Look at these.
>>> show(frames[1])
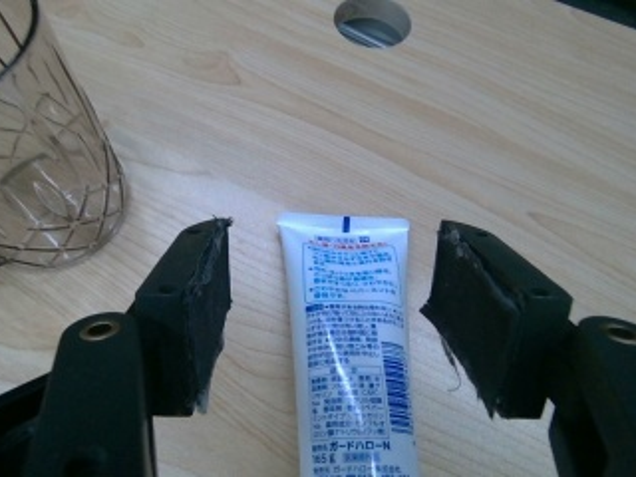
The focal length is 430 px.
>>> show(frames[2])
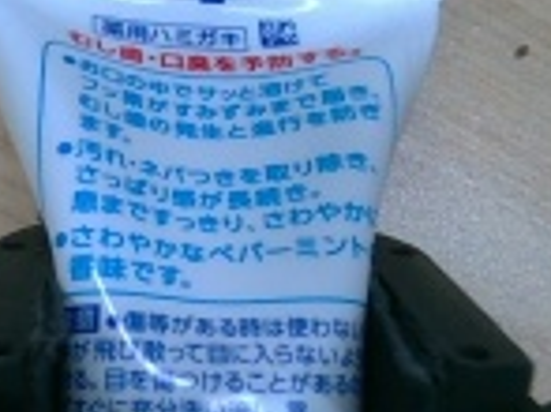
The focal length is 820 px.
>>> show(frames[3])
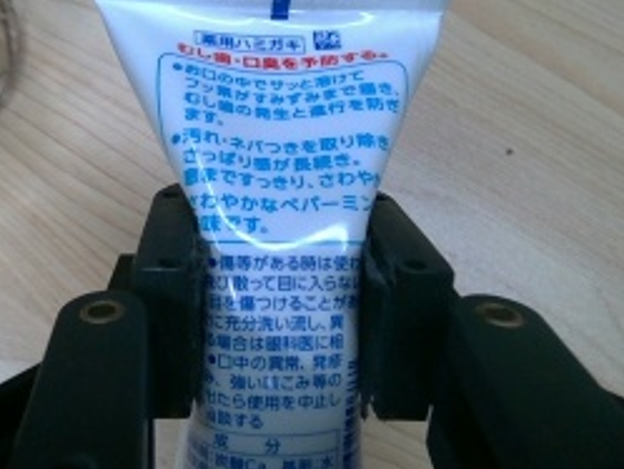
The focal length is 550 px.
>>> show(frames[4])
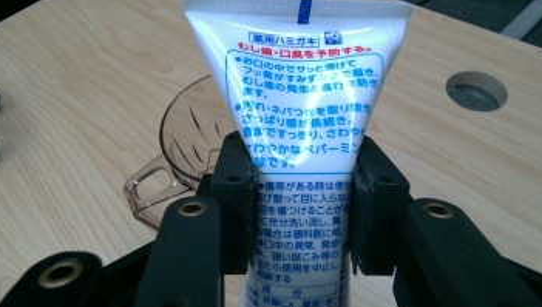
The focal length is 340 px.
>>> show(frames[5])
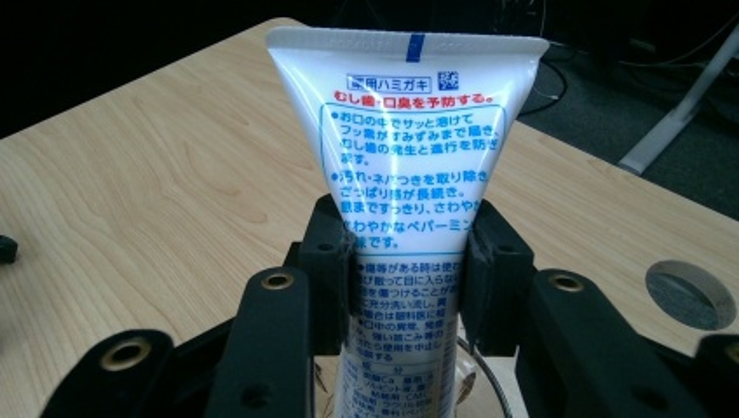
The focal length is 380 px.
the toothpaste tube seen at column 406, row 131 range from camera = 8.1 centimetres.
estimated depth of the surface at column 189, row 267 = 27.4 centimetres.
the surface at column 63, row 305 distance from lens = 26.1 centimetres.
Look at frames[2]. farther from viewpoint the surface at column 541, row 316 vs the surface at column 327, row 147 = The surface at column 541, row 316.
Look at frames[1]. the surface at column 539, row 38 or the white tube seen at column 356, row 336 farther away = The surface at column 539, row 38.
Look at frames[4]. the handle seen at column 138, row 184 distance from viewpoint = 18.2 centimetres.
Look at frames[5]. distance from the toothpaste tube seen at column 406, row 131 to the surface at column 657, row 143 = 153.4 centimetres.
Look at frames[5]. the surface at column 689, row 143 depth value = 129.0 centimetres.
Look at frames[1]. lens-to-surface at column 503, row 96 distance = 26.0 centimetres.
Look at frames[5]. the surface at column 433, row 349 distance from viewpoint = 8.9 centimetres.
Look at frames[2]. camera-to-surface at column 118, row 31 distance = 9.0 centimetres.
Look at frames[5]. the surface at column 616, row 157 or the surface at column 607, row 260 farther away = The surface at column 616, row 157.
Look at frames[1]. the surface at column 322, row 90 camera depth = 25.0 centimetres.
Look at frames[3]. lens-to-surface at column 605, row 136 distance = 17.9 centimetres.
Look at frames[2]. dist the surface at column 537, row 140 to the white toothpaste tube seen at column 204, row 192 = 6.1 centimetres.
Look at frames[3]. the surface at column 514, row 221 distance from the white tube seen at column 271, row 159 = 10.9 centimetres.
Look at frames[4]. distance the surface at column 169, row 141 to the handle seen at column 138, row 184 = 2.9 centimetres.
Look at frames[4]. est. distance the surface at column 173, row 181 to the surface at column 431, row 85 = 24.9 centimetres.
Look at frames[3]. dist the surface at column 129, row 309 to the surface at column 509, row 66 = 15.2 centimetres.
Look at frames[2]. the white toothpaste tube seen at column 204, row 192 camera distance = 8.4 centimetres.
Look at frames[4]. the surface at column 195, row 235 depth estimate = 6.5 centimetres.
